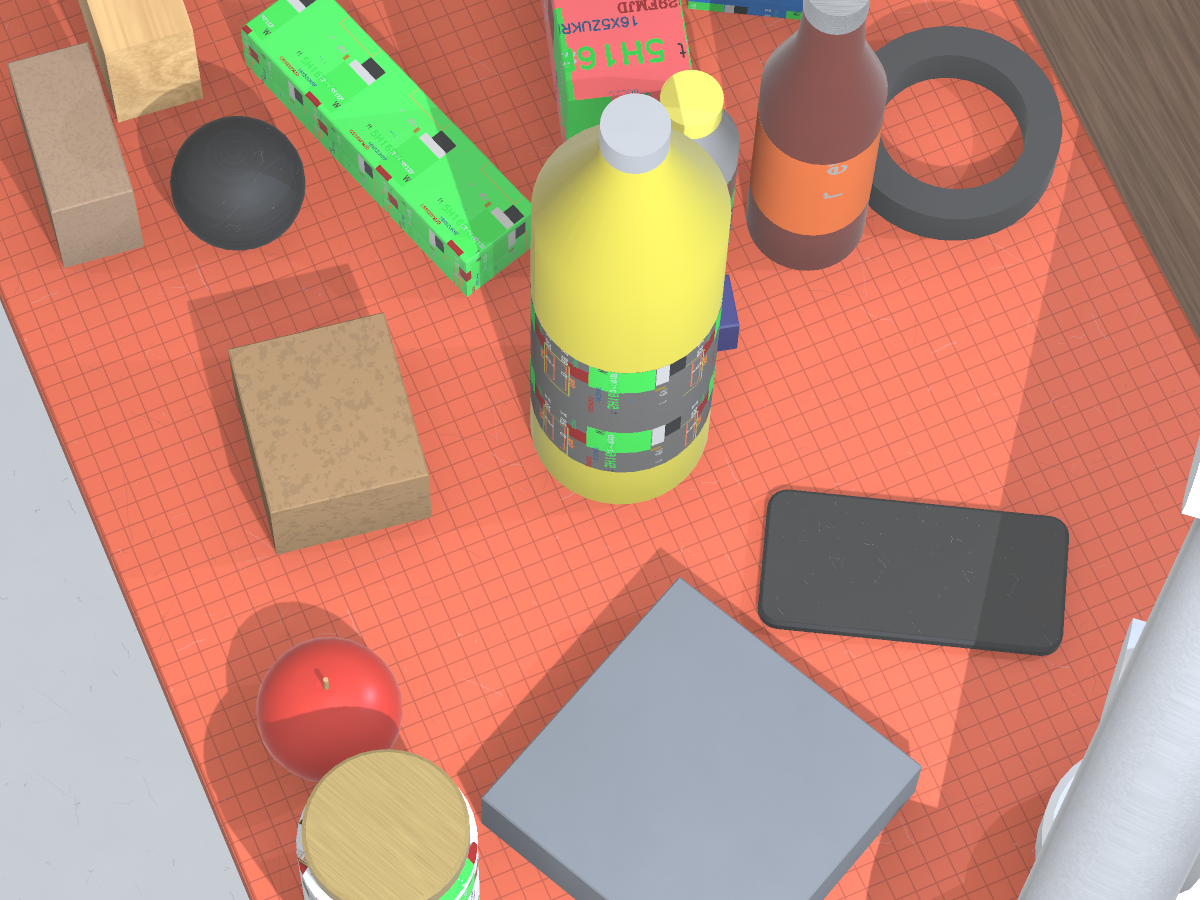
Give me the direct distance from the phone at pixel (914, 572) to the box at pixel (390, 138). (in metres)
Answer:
Roughly 0.34 meters
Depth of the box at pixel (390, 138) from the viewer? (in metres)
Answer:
Roughly 1.98 meters
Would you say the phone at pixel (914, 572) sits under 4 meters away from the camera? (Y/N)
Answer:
Y
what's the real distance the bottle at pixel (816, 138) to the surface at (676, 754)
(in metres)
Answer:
Roughly 0.30 meters
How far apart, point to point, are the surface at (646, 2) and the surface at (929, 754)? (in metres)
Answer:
Roughly 0.40 meters
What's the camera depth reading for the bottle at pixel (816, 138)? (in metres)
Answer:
Roughly 1.88 meters
